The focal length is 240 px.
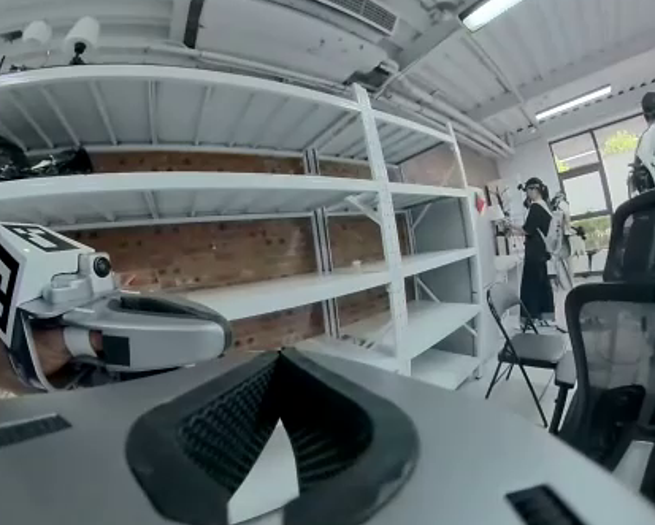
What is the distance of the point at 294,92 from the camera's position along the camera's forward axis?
844mm

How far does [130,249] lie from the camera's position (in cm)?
98.6

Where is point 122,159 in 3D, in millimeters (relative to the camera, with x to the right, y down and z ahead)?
(-1105, -548, 935)

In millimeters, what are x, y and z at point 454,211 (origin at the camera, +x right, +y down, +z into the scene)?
(1040, -386, 1866)

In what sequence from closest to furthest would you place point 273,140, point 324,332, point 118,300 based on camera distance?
1. point 118,300
2. point 273,140
3. point 324,332

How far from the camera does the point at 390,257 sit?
1.116m

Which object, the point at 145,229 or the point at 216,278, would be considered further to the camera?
the point at 216,278

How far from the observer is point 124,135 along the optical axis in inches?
32.31

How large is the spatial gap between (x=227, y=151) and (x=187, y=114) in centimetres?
41.1

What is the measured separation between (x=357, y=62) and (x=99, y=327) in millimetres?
2132

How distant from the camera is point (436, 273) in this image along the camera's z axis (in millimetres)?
2062

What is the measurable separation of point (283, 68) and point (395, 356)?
1.939 meters

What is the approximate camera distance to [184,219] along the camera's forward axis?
109.9cm

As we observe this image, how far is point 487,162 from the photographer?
4.059 m

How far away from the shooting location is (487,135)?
3090 mm

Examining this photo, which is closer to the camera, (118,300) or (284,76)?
(118,300)

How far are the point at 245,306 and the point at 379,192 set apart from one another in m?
0.778

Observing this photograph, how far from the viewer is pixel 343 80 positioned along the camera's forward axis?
1.695 meters

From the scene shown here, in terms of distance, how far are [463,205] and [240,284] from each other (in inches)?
67.75

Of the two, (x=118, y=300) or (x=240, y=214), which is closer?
(x=118, y=300)

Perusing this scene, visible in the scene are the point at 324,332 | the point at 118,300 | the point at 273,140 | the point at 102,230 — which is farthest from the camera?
the point at 324,332

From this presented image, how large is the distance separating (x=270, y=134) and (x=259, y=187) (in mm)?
662

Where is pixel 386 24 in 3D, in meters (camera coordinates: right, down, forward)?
(0.481, -1.573, 1.180)
